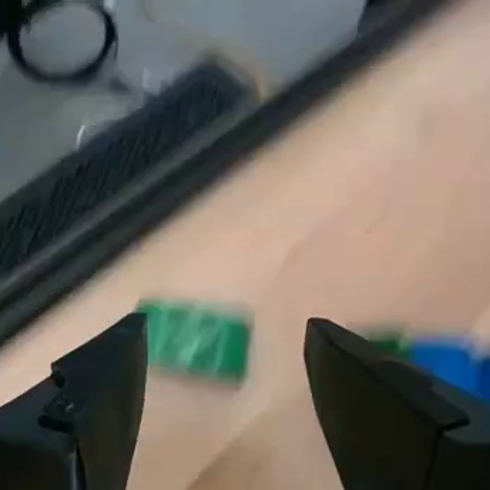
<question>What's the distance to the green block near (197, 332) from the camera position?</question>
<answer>Approximately 22.5 centimeters.</answer>
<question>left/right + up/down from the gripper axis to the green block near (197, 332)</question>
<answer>0.7 centimeters left, then 5.4 centimeters down.</answer>
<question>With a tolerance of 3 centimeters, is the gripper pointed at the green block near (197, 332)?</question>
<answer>no</answer>
